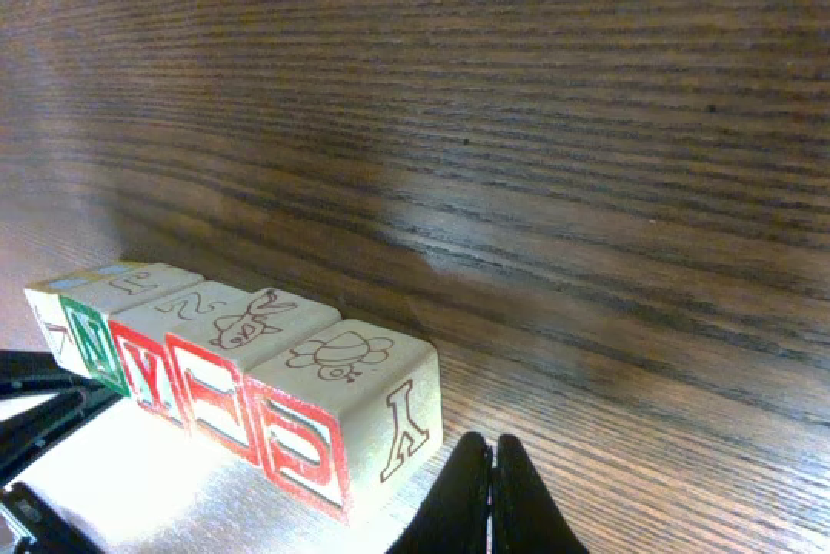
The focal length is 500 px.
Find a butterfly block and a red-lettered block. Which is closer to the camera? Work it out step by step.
Butterfly block: at (343, 394), depth ≈ 9.8 cm
Red-lettered block: at (142, 323), depth ≈ 12.6 cm
Compare the depths: 9.8 < 12.6
Closer: butterfly block
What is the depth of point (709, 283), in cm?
8.1
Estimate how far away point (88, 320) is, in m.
0.139
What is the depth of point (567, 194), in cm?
8.8
